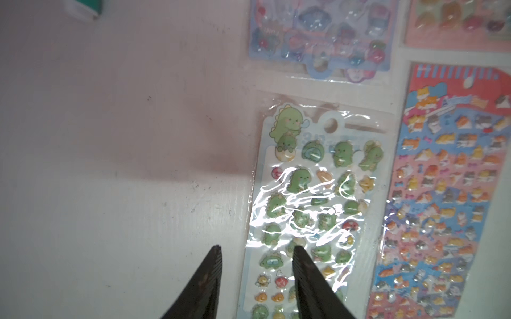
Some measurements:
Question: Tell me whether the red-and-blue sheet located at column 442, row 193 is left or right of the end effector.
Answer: right

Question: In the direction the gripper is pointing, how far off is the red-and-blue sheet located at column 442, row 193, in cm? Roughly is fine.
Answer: 6

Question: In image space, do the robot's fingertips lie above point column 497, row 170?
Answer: no

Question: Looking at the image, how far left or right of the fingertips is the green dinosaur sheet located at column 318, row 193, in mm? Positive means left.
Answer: -49

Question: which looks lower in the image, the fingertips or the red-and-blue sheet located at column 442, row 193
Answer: the fingertips

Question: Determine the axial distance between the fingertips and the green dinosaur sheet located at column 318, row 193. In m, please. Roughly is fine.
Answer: 0.05

